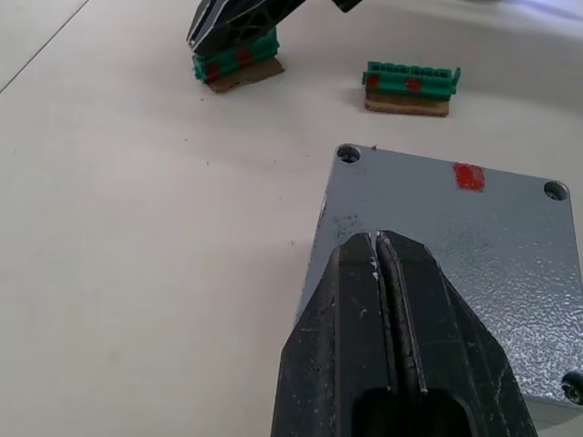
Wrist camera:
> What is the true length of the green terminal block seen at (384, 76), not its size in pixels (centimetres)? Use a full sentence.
Tip to tip, the green terminal block seen at (384, 76) measures about 4.6 cm.
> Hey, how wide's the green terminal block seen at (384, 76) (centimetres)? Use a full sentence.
A grasp on the green terminal block seen at (384, 76) requires a jaw opening of about 1.4 cm.
